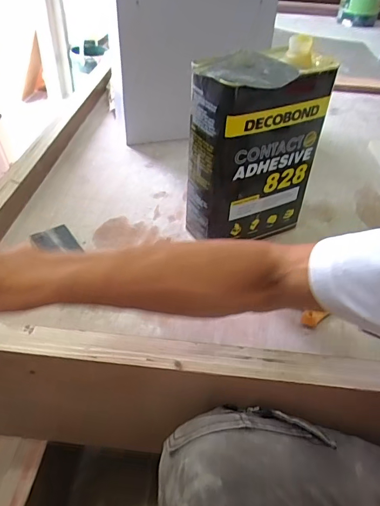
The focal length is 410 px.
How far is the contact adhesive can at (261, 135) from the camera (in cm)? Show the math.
Opposite edges: (264, 50), (264, 238)
True size ≈ 25.0 cm
Size in pixels = 238 - 50 = 188 px
Distance = focal length · true size / size in pixels = 410 · 25.0 / 188 = 54.5 cm
